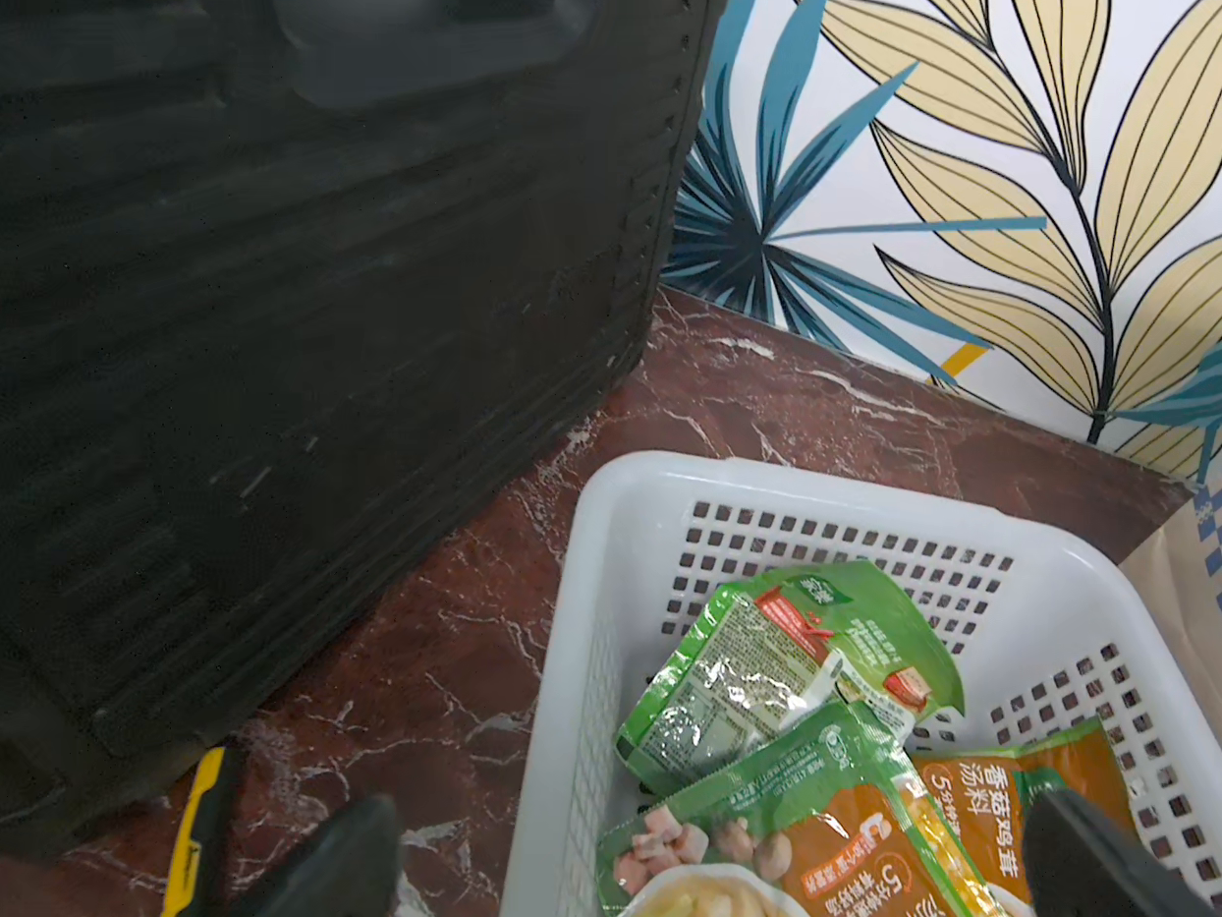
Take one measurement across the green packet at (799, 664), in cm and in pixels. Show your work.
True size: about 14.5 cm
Edges: (640, 698), (936, 636)
Apparent size = sqrt((936 - 640)^2 + (698 - 636)^2) = 302 px
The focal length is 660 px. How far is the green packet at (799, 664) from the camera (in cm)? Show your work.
Distance = focal length * true size / apparent size = 660 * 14.5 / 302 = 31.7 cm
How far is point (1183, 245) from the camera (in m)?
0.51
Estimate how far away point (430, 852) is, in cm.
26.1
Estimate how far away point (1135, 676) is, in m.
0.29
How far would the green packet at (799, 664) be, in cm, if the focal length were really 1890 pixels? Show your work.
Distance = focal length * true size / apparent size = 1890 * 14.5 / 302 = 90.7 cm
